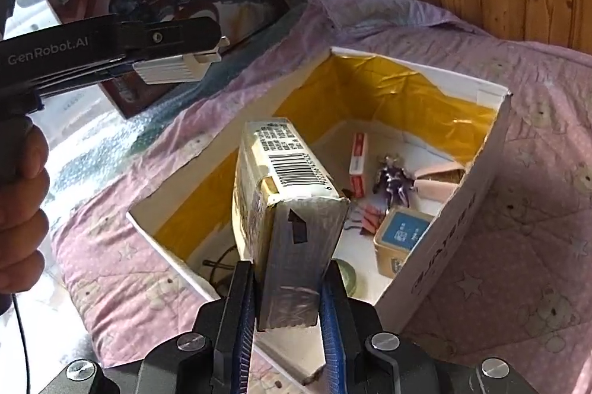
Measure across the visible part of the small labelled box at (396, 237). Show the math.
Real size ≈ 6.1 cm
Edges: (377, 266), (415, 210)
Size in the image = √((415 - 377)² + (266 - 210)²) = 68 px
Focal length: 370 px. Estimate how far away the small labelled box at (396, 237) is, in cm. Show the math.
Depth = focal length × real size / size in the image = 370 × 6.1 / 68 = 33.2 cm
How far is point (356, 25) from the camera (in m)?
0.674
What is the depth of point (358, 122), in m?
0.483
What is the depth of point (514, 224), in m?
0.323
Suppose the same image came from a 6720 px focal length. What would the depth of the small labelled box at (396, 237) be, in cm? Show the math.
Depth = focal length × real size / size in the image = 6720 × 6.1 / 68 = 602.8 cm
